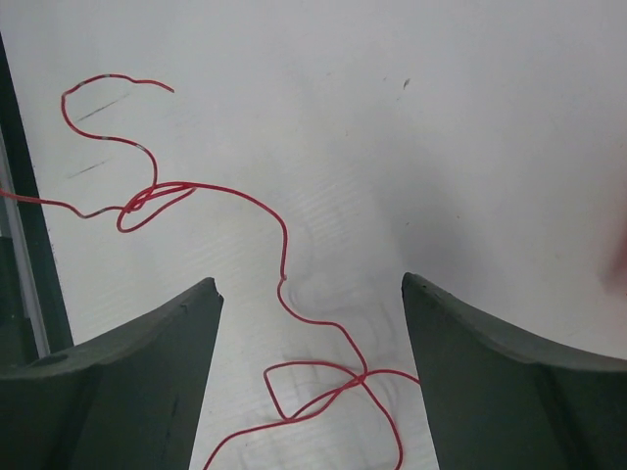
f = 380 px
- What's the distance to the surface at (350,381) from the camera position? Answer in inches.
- Maybe 8.7 inches.
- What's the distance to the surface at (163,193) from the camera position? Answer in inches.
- Maybe 10.3 inches.
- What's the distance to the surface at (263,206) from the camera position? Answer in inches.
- Maybe 9.7 inches.
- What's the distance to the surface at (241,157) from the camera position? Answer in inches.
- Maybe 10.0 inches.
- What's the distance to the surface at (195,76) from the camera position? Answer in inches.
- Maybe 10.6 inches.
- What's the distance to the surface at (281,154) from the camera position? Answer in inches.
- Maybe 9.8 inches.
